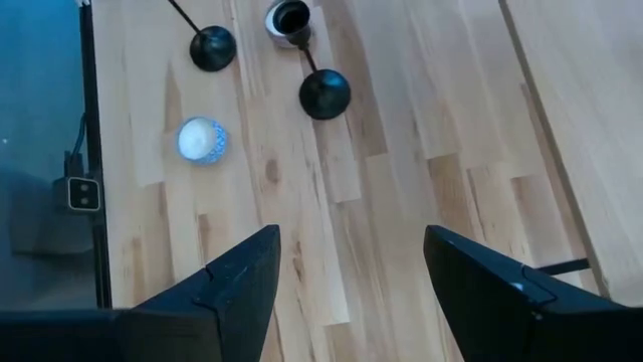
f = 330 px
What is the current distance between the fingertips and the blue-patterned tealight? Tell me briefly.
approx 37.0 cm

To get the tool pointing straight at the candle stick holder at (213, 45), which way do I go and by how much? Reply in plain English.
17.2 cm to the left and 7.6 cm up to line up with the candle stick holder at (213, 45).

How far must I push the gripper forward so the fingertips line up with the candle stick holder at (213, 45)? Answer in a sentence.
It's 39.6 cm.

